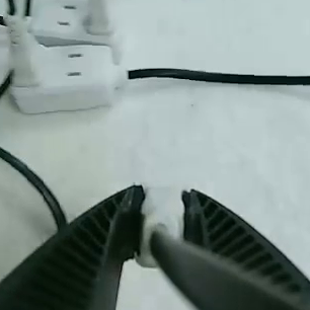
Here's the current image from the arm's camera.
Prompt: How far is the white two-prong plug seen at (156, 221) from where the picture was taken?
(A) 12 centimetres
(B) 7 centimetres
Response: A

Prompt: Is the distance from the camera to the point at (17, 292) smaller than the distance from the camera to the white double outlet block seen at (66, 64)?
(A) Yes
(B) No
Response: A

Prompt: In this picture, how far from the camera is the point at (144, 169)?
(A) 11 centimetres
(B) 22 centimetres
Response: B

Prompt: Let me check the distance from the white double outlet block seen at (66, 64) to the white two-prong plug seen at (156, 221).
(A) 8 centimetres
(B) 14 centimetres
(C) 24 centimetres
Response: B

